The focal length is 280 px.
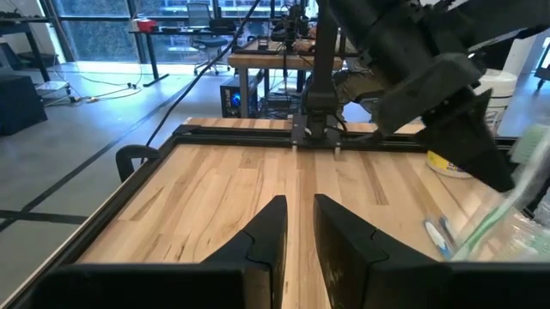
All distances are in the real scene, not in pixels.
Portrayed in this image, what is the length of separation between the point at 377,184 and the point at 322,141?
183mm

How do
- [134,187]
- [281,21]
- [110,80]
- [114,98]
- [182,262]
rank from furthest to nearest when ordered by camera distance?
[110,80] > [114,98] > [281,21] > [134,187] > [182,262]

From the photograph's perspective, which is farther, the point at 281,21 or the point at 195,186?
the point at 281,21

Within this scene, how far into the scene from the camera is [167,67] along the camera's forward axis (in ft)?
16.040

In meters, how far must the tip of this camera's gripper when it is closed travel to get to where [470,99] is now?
0.148

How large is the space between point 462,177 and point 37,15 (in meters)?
5.603

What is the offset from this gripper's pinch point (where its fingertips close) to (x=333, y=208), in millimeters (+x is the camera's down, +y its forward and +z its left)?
(-2, -19, -8)

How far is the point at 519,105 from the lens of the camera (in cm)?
348.9

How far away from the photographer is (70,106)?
3599 millimetres

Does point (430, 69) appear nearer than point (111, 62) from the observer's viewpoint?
Yes

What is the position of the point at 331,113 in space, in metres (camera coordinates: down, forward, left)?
(-0.105, 0.671, -0.131)

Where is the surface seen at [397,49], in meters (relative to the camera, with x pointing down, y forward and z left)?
(-0.081, 0.207, -0.090)

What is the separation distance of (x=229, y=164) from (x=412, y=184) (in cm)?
40.3

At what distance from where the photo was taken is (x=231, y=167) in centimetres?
63.7

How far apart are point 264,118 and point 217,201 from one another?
7.124 feet

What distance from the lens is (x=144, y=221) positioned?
1.570 ft

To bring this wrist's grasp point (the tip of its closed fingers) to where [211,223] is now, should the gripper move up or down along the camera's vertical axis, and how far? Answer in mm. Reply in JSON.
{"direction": "down", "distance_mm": 95}

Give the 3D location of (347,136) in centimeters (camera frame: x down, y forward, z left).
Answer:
(-5.3, 73.2, -18.6)

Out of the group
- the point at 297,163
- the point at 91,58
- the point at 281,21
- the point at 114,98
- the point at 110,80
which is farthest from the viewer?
the point at 91,58

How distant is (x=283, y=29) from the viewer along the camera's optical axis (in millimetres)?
1975

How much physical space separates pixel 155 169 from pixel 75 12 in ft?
18.188

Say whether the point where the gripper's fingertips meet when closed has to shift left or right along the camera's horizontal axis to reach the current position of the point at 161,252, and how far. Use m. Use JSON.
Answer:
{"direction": "left", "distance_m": 0.183}

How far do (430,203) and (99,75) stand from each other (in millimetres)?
5605

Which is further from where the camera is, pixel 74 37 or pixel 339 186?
pixel 74 37

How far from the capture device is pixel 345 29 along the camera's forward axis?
235 millimetres

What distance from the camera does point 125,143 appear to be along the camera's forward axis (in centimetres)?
267.6

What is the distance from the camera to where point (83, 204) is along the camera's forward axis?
1865mm
